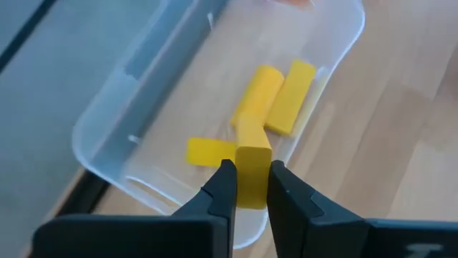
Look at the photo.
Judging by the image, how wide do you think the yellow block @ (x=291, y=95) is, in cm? Somewhere near 2.5 centimeters.
